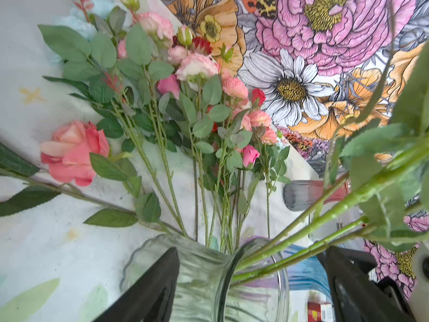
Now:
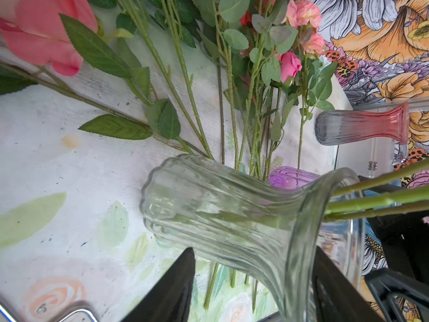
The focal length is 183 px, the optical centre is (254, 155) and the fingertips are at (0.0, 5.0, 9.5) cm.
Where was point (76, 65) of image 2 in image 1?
[90, 178]
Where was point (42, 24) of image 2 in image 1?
[75, 157]
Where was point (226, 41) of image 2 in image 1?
[197, 148]
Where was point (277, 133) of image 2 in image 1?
[244, 207]
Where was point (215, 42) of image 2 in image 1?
[190, 148]
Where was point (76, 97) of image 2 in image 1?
[84, 199]
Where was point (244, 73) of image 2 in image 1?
[214, 163]
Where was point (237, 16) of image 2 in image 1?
[205, 133]
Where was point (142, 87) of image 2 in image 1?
[134, 188]
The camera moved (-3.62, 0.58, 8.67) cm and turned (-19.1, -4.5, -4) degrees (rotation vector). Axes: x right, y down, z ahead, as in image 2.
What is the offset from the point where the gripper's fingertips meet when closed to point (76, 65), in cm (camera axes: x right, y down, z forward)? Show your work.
In image 1: (90, 178)
Lens distortion: small, but non-square pixels can throw off triangulation
Estimated depth ≈ 15.6 cm
Right of the camera ≈ -15.3 cm
Down from the camera ≈ -7.2 cm
From the fingertips = (right, down, depth) - fingertips = (-15.3, -7.2, 15.6) - (0.0, 5.0, 9.5) = (-15.3, -12.2, 6.1) cm
Between the fingers? no
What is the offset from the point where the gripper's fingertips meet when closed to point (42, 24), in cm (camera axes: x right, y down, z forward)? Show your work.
In image 1: (75, 157)
Lens distortion: small, but non-square pixels can throw off triangulation
Estimated depth ≈ 13.0 cm
Right of the camera ≈ -15.2 cm
Down from the camera ≈ -8.7 cm
From the fingertips = (right, down, depth) - fingertips = (-15.2, -8.7, 13.0) - (0.0, 5.0, 9.5) = (-15.2, -13.7, 3.5) cm
Between the fingers? no
